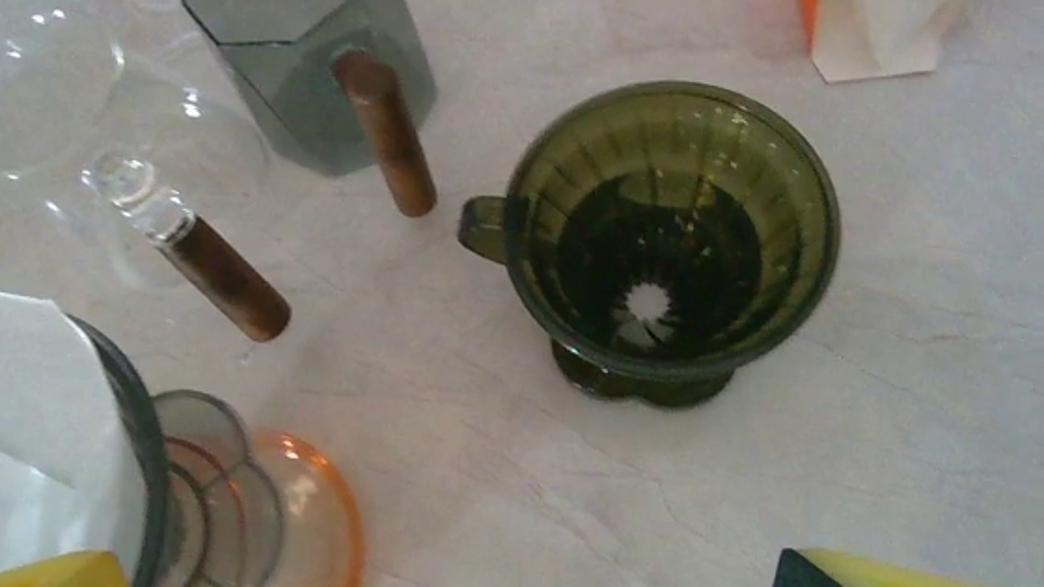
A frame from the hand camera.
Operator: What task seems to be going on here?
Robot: A gripper seems to be moving over a table of coffee-making items, perhaps to pick one up.
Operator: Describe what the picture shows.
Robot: A translucent olive-green dripper with a small side handle sits on a pale, veined surface, with clear and grey vessels with wooden handles, a filter-lined dripper and some orange-edged translucent pieces around it.
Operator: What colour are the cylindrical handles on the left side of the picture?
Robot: The cylindrical handles are brown.
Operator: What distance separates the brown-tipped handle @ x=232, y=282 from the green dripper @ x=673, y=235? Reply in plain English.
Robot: I'd say 6.9 in.
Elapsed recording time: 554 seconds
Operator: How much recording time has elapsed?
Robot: 554 seconds
